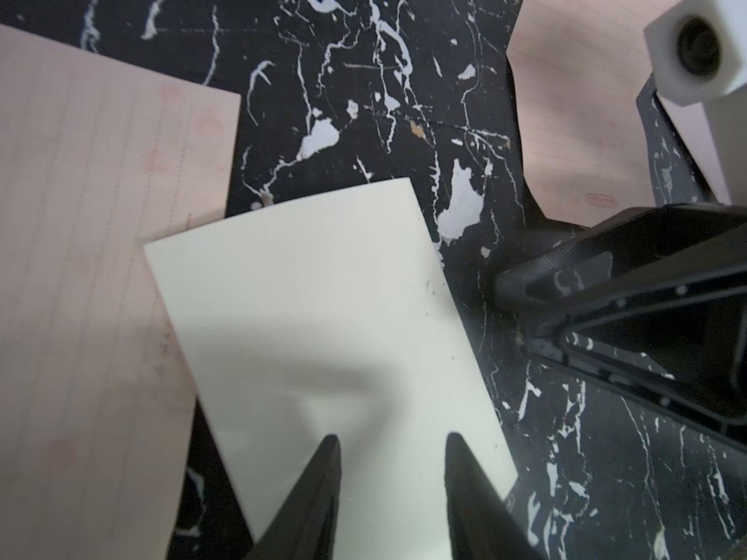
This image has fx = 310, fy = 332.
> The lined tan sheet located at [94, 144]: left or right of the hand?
left
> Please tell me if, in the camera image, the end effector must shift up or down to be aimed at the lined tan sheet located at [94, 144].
up
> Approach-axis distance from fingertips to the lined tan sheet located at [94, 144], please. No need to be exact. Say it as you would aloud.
four centimetres
